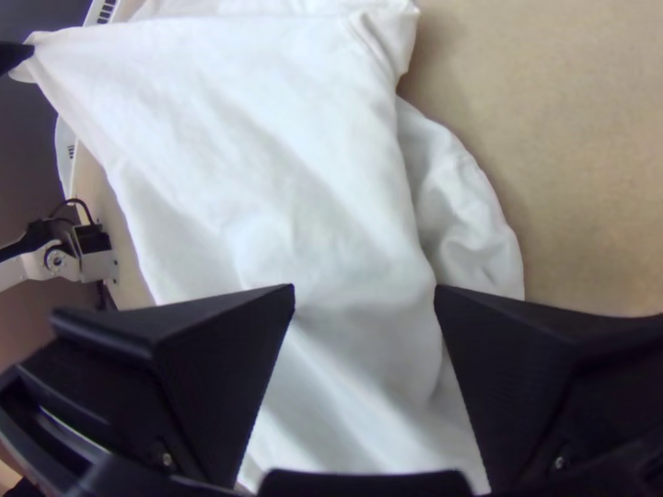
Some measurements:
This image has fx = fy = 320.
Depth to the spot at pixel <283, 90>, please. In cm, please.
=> 12.5 cm from the camera.
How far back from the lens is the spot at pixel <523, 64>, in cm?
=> Somewhere near 11.0 cm.
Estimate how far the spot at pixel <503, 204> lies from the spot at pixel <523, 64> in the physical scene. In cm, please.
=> Roughly 7.0 cm in a straight line.
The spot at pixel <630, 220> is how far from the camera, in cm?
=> The spot at pixel <630, 220> sits about 9.7 cm away.
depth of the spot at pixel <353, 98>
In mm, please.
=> I'd estimate 114 mm.
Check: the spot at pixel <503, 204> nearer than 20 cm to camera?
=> yes
